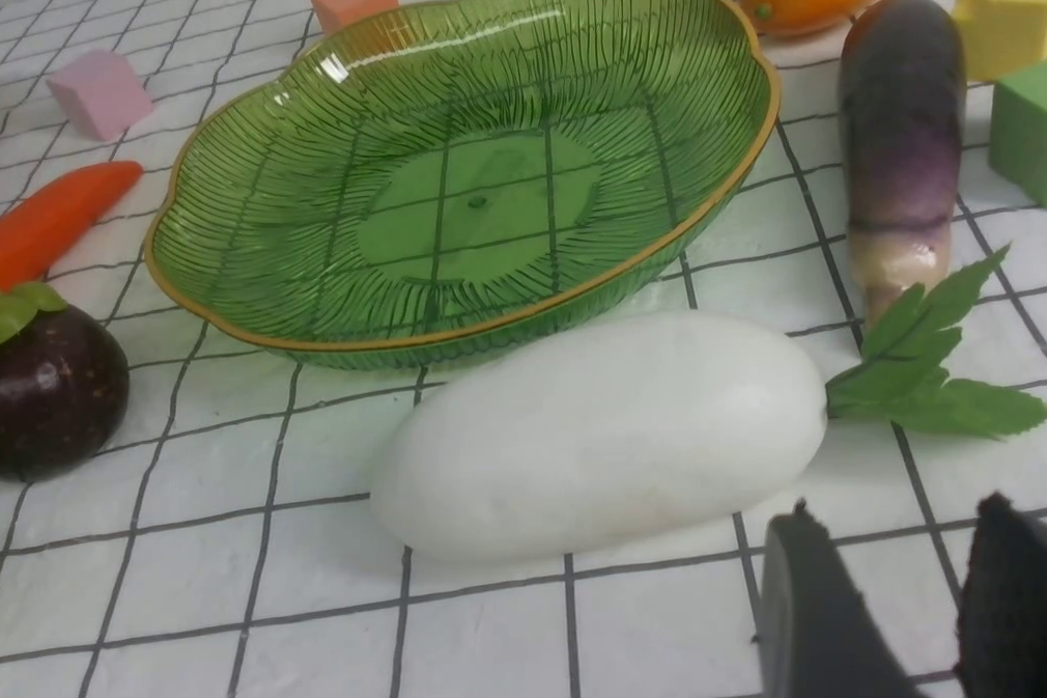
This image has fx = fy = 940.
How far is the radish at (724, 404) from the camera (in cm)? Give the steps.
Actual span ≈ 15.5 cm
Edge pixels: (373, 489), (949, 350)
Apparent span = sqrt((949 - 373)^2 + (489 - 350)^2) = 593 px
Distance from the camera = focal length * actual span / apparent span = 940 * 15.5 / 593 = 24.6 cm
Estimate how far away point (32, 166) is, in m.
0.529
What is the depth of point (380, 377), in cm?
32.7
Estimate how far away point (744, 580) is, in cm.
24.2
